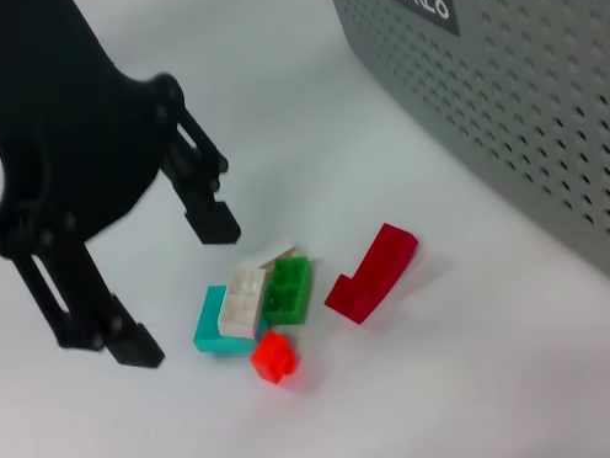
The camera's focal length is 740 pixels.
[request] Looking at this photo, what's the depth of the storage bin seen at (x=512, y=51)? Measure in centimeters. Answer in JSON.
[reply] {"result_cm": 26.0}
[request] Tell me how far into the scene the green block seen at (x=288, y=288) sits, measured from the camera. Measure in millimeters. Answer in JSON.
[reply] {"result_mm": 341}
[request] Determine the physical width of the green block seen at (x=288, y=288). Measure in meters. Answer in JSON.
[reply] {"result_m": 0.019}
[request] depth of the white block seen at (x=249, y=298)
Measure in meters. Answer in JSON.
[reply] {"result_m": 0.332}
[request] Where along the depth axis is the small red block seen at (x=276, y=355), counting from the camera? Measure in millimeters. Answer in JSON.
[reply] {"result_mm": 313}
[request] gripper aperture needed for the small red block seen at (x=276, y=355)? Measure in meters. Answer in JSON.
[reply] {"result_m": 0.019}
